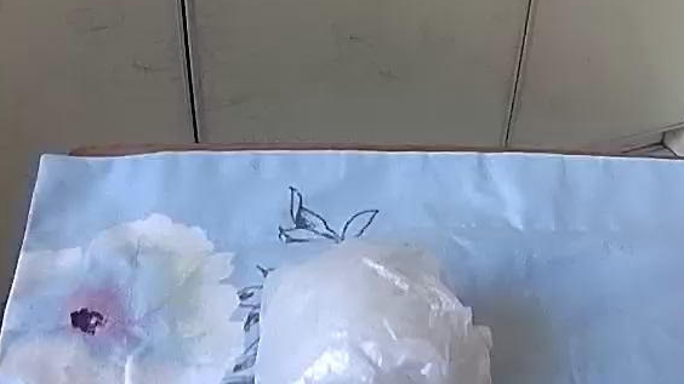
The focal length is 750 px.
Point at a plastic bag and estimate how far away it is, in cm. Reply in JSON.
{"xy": [374, 367], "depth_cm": 16.6}
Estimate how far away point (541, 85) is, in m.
0.920
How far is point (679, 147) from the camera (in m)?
1.146
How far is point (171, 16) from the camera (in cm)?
65.5
